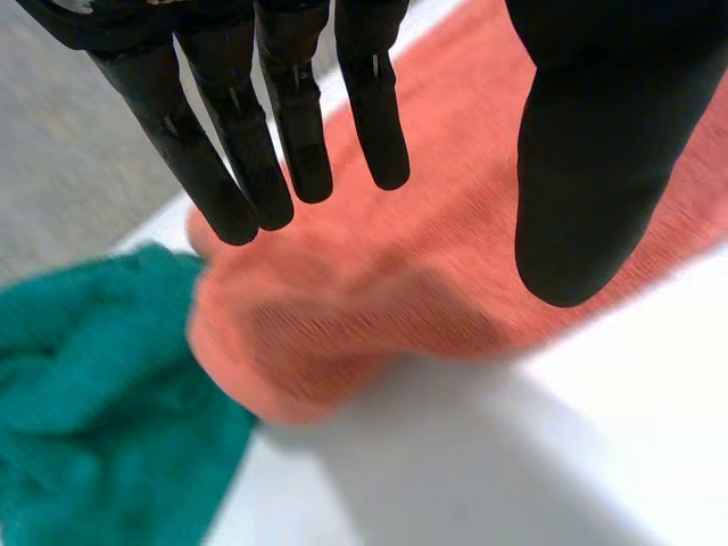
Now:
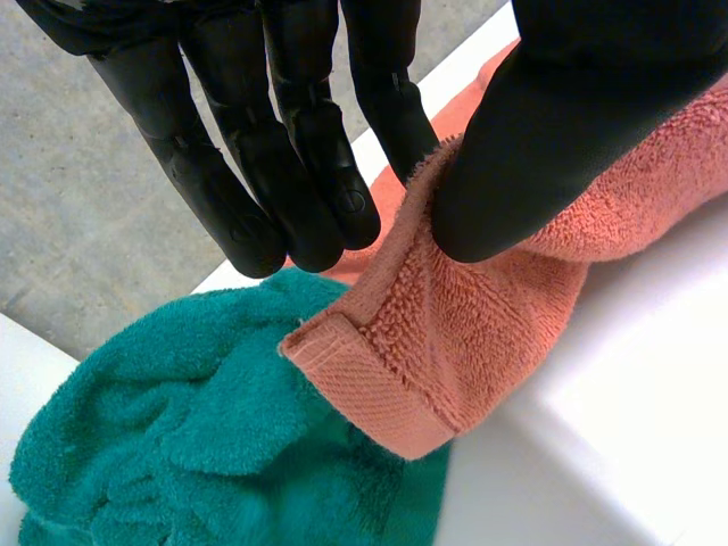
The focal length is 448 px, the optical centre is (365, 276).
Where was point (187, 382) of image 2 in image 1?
[40, 354]
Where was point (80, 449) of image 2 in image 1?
out of view
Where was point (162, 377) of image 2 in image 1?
[14, 348]
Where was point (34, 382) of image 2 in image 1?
out of view
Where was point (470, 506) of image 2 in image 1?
[262, 460]
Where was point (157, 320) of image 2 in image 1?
[9, 295]
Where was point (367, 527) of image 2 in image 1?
[179, 478]
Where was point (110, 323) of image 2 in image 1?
hidden
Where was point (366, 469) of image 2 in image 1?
[190, 431]
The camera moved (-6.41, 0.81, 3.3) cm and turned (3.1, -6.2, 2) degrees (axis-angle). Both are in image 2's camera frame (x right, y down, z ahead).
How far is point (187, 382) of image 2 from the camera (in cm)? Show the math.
Same point in image 1: (40, 354)
Lens distortion: small
Corrected for the turn = (40, 354) rotated by (-3.1, 6.2, -2) degrees = (109, 383)
Parallax in x = 109 - 187 = -78 px
Pixels from centre = 109 - 365 = -256 px
Depth = (focal length * move right - pixels from centre * move ahead) / parallax = (448 * (-6.41) - (-256) * 3.3) / (-78) = (-2871.68 - (-844.8)) / (-78) = -2026.88 / (-78) = 26.0 cm
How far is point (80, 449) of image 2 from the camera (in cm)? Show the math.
Same point in image 1: out of view, so can't triangulate
Depth ≈ 24.9 cm
